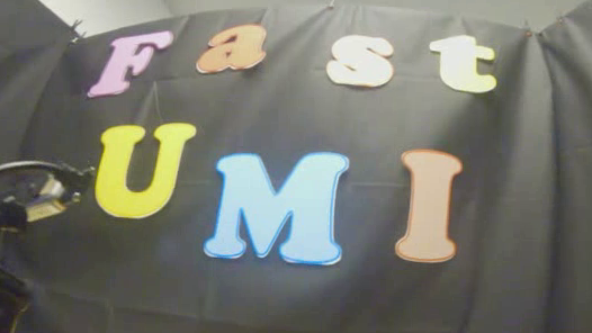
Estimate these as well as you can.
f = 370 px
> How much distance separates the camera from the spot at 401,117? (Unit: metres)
About 0.962 m.
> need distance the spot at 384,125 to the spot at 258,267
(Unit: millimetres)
514 mm
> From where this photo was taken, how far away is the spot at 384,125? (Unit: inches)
Approximately 37.6 in.
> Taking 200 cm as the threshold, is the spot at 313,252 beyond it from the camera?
no
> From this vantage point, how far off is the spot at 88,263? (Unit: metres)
Close to 0.899 m.
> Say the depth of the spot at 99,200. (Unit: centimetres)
Estimated at 96.7 cm.
